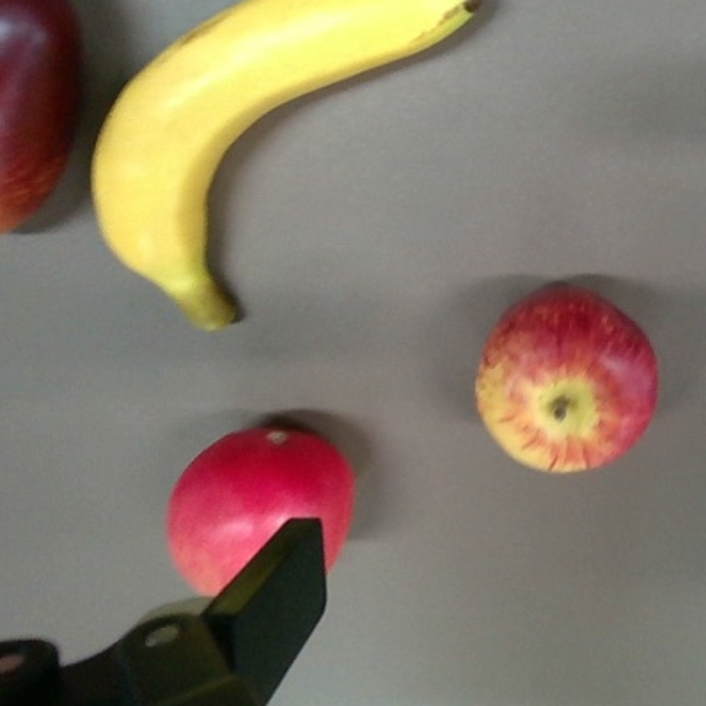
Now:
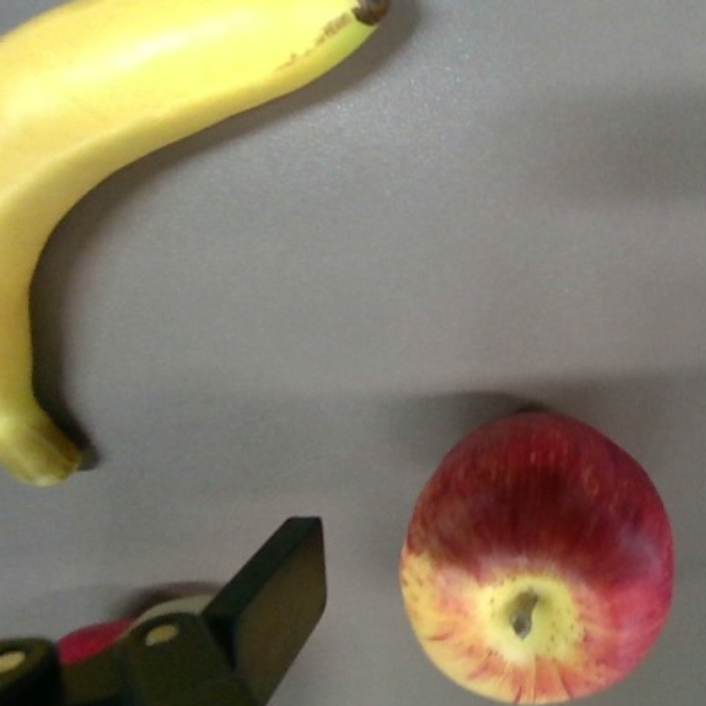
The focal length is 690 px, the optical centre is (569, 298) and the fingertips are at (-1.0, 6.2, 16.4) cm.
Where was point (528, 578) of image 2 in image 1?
[565, 382]
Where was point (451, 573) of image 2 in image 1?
[516, 377]
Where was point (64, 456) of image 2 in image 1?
[224, 310]
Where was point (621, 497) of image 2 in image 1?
[627, 335]
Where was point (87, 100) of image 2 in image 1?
[284, 57]
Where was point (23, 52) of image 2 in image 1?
[248, 23]
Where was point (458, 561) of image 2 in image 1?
[521, 369]
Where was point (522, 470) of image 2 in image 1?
[564, 314]
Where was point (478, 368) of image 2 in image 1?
[523, 257]
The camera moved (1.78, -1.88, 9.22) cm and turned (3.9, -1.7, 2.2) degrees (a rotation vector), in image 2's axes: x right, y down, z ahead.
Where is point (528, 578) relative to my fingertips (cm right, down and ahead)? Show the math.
Match in image 1: (565, 382)
Lens distortion: small
With the camera's turn undone = (565, 382) rotated by (-3.9, 1.7, -2.2) degrees = (590, 430)
Parallax in y = 430 − 578 = -148 px
Pixels from centre = 430 − 298 = 132 px
Depth = (focal length × move down − pixels from centre × move ahead) ÷ parallax = (690 × (-1.88) − 132 × 9.22) ÷ (-148) = (-1297.2 − 1217.04) ÷ (-148) = -2514.24 ÷ (-148) = 17.0 cm
Right of the camera = (x − centre x) × depth ÷ focal length = (528 − 569) × 17.0 ÷ 690 = -1.0 cm
Down from the camera = (y − centre y) × depth ÷ focal length = (578 − 298) × 17.0 ÷ 690 = 6.9 cm
From the fingertips = (right, down, depth) − fingertips = (-1.0, 6.9, 17.0) − (-1.0, 6.2, 16.4) = (0.0, 0.7, 0.6) cm
Between the fingers? maybe
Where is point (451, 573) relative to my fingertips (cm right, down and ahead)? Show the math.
Match in image 1: (516, 377)
Lens distortion: small
With the camera's turn undone = (516, 377) rotated by (-3.9, 1.7, -2.2) degrees = (540, 426)
Parallax in y = 426 − 573 = -147 px
Pixels from centre = 426 − 298 = 128 px
Depth = (focal length × move down − pixels from centre × move ahead) ÷ parallax = (690 × (-1.88) − 128 × 9.22) ÷ (-147) = (-1297.2 − 1180.16) ÷ (-147) = -2477.36 ÷ (-147) = 16.9 cm
Right of the camera = (x − centre x) × depth ÷ focal length = (451 − 569) × 16.9 ÷ 690 = -2.9 cm
Down from the camera = (y − centre y) × depth ÷ focal length = (573 − 298) × 16.9 ÷ 690 = 6.7 cm
From the fingertips = (right, down, depth) − fingertips = (-2.9, 6.7, 16.9) − (-1.0, 6.2, 16.4) = (-1.9, 0.5, 0.5) cm
Between the fingers? yes
